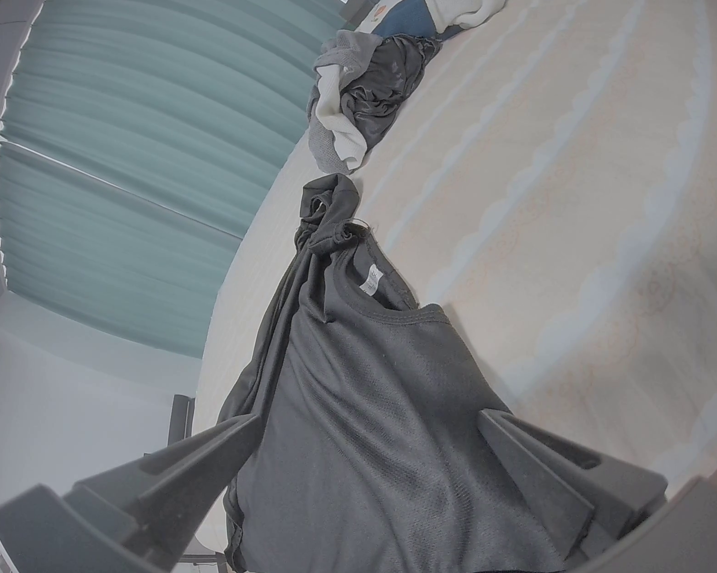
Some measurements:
**Camera distance of the spot at pixel [229, 276]?**
That's 120.9 cm.

**Camera distance of the spot at pixel [283, 218]?**
That's 58.4 cm.

**Camera distance of the spot at pixel [542, 205]?**
That's 11.0 cm.

**Camera distance of the spot at pixel [371, 107]?**
That's 27.7 cm.

**Camera distance of the spot at pixel [375, 382]?**
That's 15.2 cm.

